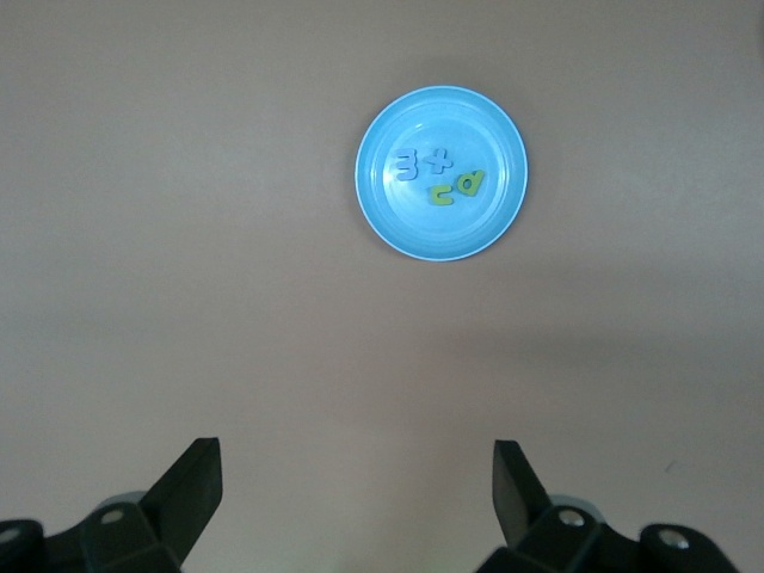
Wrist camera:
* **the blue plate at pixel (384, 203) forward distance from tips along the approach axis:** 41.2 cm
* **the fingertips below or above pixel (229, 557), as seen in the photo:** above
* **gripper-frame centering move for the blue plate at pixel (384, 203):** 0.9 cm right, 13.4 cm up
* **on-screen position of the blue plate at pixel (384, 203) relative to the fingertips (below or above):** above
